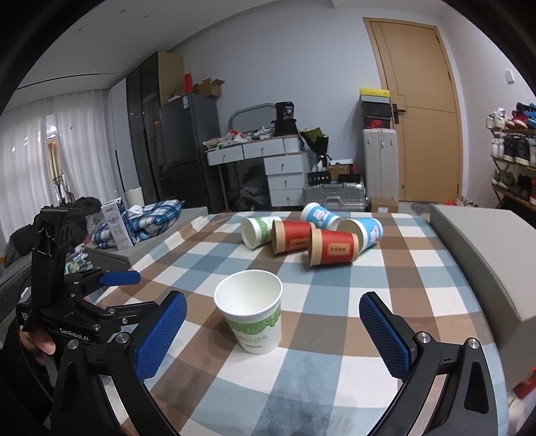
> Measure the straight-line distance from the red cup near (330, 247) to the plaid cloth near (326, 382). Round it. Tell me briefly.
Roughly 8in.
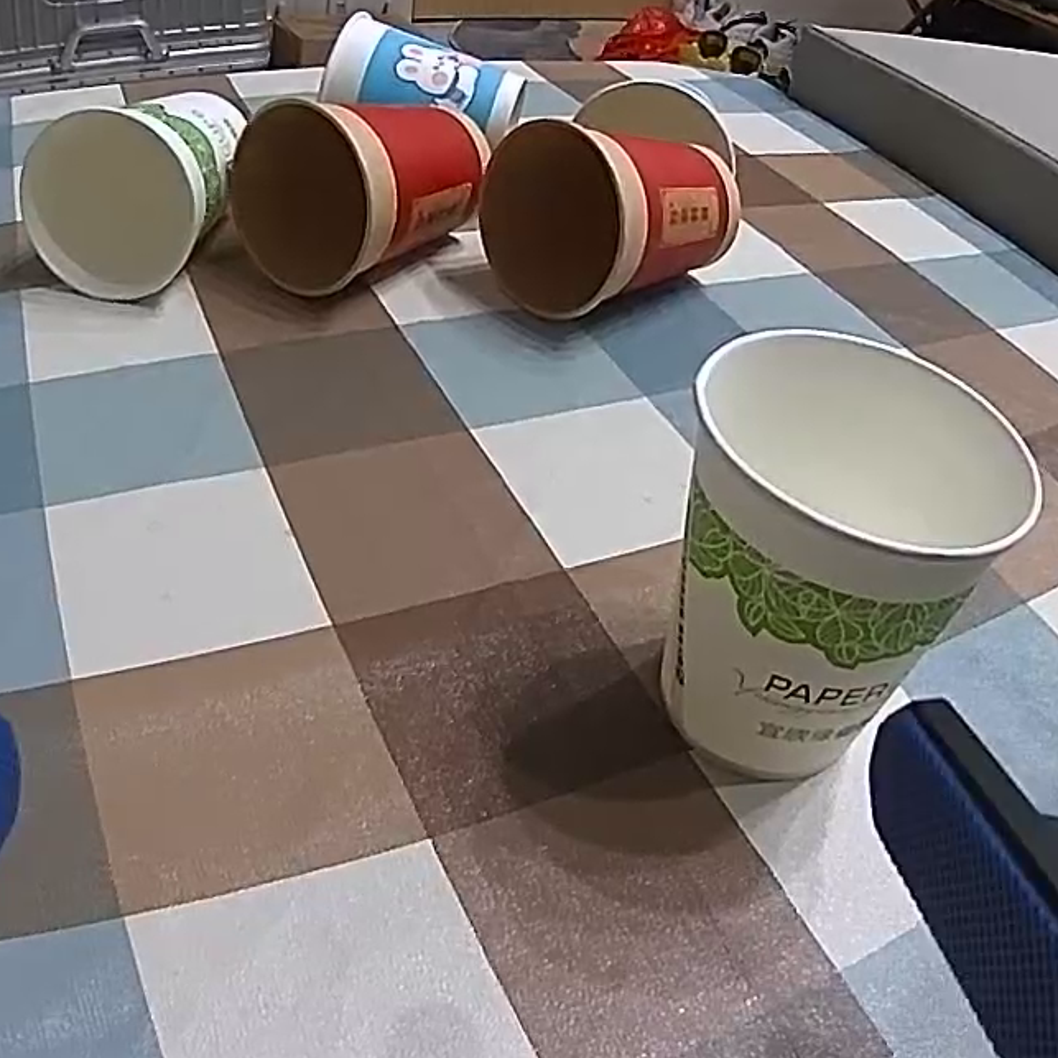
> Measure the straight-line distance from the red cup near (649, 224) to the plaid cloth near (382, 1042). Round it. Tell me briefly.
Roughly 10in.
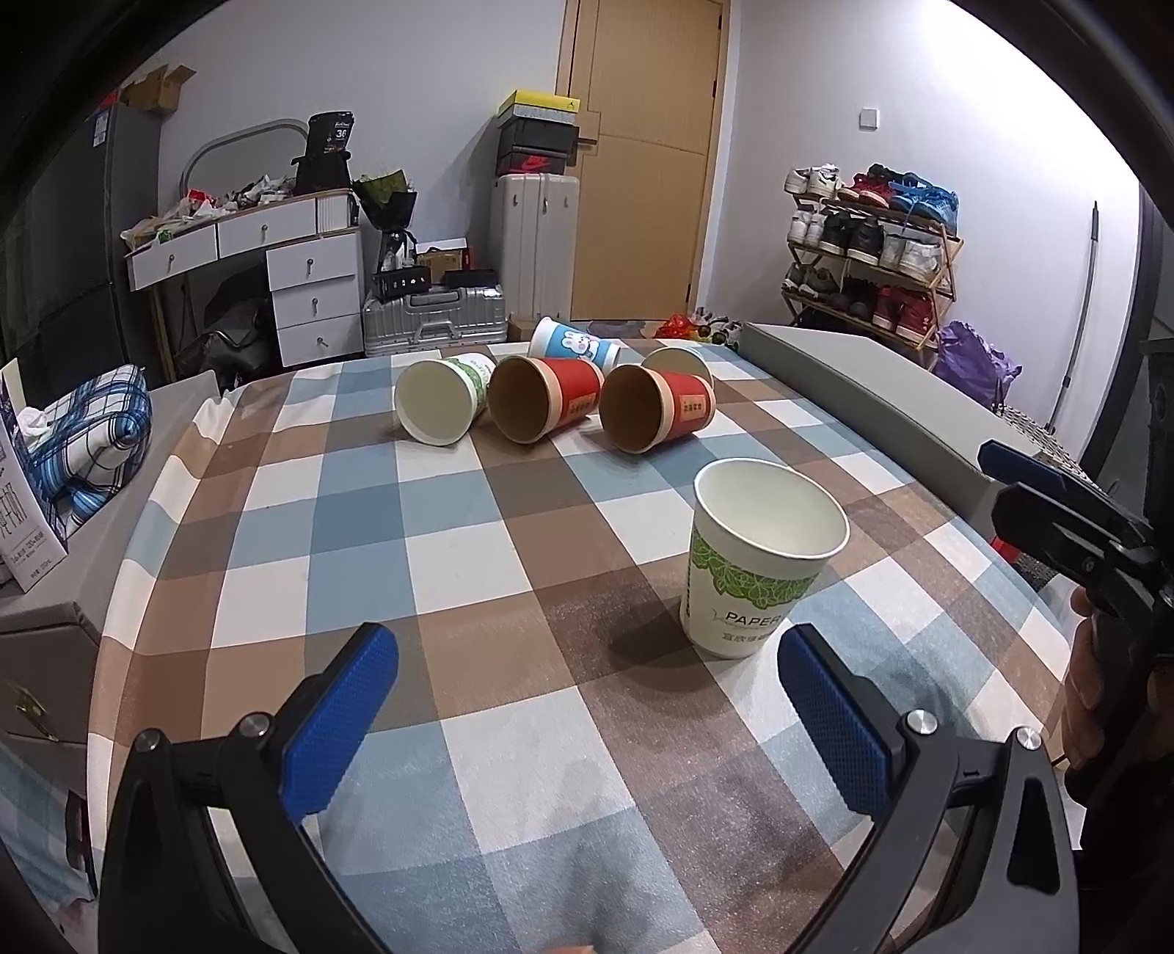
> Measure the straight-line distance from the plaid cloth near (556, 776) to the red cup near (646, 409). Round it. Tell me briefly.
Roughly 11in.
